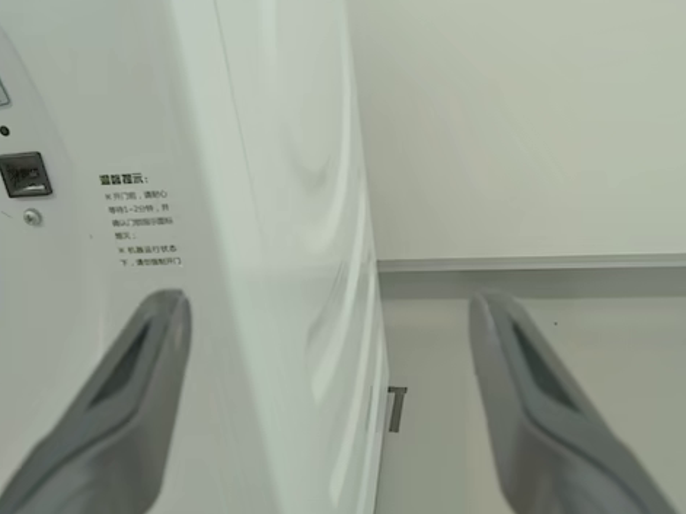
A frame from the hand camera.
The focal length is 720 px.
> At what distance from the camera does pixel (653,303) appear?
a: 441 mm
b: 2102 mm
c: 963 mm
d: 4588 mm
c
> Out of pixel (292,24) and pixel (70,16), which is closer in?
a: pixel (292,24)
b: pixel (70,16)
b
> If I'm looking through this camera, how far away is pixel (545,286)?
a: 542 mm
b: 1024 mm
b
